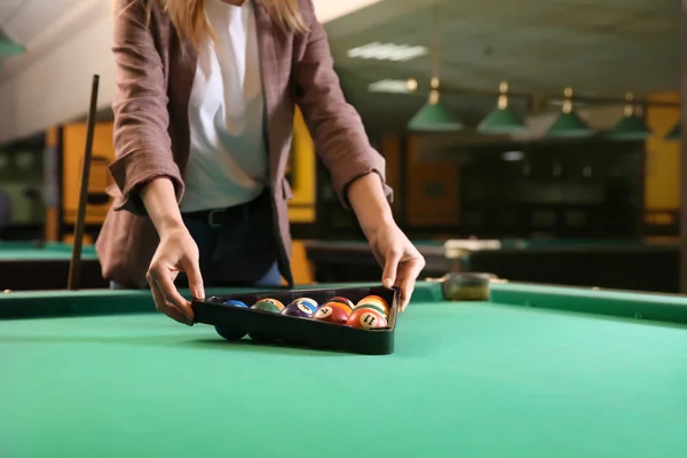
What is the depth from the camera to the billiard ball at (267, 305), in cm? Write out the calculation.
Edges: (254, 303), (284, 308)
Actual size across the view ≈ 5.1 cm
Size in the image = √((284 − 254)² + (308 − 303)²) = 30 px
Focal length ≈ 830 px
Distance = focal length × actual size / size in the image = 830 × 5.1 / 30 = 141.1 cm
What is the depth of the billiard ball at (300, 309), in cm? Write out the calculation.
Edges: (286, 306), (316, 310)
Actual size across the view ≈ 4.9 cm
Size in the image = √((316 − 286)² + (310 − 306)²) = 30 px
Distance = focal length × actual size / size in the image = 830 × 4.9 / 30 = 135.6 cm
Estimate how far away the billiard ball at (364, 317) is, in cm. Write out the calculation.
Edges: (346, 320), (387, 322)
Actual size across the view ≈ 6.2 cm
Size in the image = √((387 − 346)² + (322 − 320)²) = 41 px
Distance = focal length × actual size / size in the image = 830 × 6.2 / 41 = 125.5 cm
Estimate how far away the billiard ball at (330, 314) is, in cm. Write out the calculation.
Edges: (317, 309), (349, 314)
Actual size across the view ≈ 5.1 cm
Size in the image = √((349 − 317)² + (314 − 309)²) = 32 px
Distance = focal length × actual size / size in the image = 830 × 5.1 / 32 = 132.3 cm
